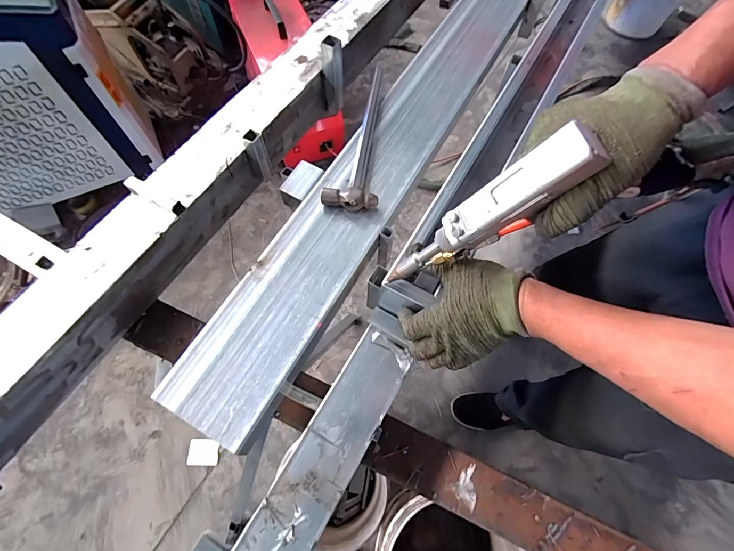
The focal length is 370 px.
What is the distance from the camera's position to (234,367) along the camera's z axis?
1.725ft

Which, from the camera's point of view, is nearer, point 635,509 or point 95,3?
point 635,509

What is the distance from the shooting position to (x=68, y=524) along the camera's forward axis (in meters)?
1.006

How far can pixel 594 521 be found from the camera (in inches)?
20.84

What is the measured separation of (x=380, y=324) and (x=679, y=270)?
0.397 metres

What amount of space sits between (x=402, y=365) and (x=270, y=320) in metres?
0.205

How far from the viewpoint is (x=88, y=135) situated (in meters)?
1.177

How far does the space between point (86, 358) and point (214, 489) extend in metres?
0.704

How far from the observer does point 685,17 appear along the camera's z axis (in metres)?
1.911

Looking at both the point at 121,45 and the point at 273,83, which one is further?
the point at 121,45

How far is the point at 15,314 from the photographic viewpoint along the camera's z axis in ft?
1.750

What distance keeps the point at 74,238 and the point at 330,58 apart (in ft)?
3.835

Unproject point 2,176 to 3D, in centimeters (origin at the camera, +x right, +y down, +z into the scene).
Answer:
(-112.1, -30.6, 115.1)

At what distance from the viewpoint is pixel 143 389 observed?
116.2 centimetres

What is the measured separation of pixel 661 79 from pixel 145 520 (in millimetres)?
1378

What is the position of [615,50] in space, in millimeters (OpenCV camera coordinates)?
(1237, -1121, 1860)

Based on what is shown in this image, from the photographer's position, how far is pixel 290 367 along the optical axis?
1.728 ft

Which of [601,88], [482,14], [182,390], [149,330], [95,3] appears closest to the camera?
[182,390]

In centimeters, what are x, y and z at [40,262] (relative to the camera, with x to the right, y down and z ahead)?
(-56.3, -2.2, 64.4)

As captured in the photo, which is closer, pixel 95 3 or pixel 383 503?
pixel 383 503

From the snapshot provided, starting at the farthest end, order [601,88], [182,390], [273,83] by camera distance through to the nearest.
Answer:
[601,88] → [273,83] → [182,390]

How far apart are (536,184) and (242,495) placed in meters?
1.087

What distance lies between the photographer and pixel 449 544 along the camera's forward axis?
108.1 cm
